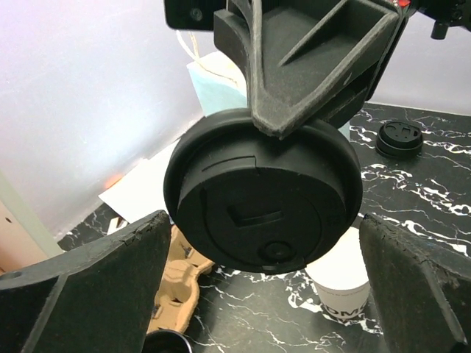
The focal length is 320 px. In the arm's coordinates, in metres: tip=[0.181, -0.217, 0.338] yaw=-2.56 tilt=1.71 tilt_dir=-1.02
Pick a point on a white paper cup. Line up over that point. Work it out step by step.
White paper cup: at (336, 272)
Spot straight below the gripper: (264, 217)
Error right in the image ≈ 0.041 m
Error up in the image ≈ 0.097 m, after correcting for the viewing angle (in raw pixels, the point is below the landing spot)
Image right, in the arm's axes = (cos(yaw), sin(yaw)) = (cos(-2.56), sin(-2.56)) = (-0.836, -0.549)
Image up, in the arm's axes = (-sin(yaw), cos(yaw)) = (0.549, -0.836)
Move = error right * image right + error up * image up = 0.041 * (-0.836, -0.549) + 0.097 * (0.549, -0.836) = (0.019, -0.104) m
Goal = tip + move = (0.181, -0.217) + (0.019, -0.104) = (0.200, -0.321) m
Distance to move = sqrt(0.019^2 + (-0.104)^2) = 0.106 m
Lined up before the move (within 0.02 m)? 0.106 >= 0.02, so no
